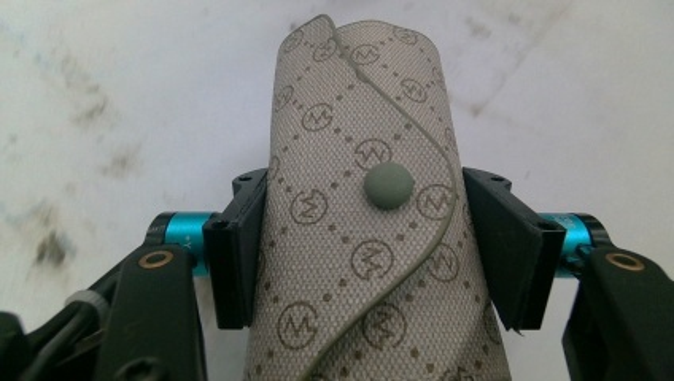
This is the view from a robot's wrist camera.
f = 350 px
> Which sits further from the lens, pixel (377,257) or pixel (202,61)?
pixel (202,61)
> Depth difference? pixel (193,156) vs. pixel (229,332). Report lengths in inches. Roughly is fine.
2
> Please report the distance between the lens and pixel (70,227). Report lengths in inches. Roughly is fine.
5
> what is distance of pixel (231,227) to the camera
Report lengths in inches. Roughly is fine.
3
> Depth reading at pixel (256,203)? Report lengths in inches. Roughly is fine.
3
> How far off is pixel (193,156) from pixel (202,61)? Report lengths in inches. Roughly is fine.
3
